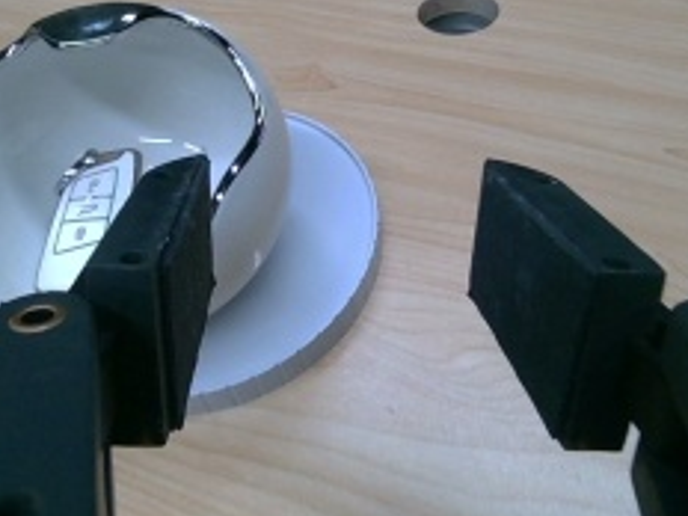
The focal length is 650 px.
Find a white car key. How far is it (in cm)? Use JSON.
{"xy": [99, 185], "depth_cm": 26.8}
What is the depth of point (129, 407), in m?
0.08
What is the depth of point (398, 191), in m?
0.31
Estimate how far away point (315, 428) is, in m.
0.24
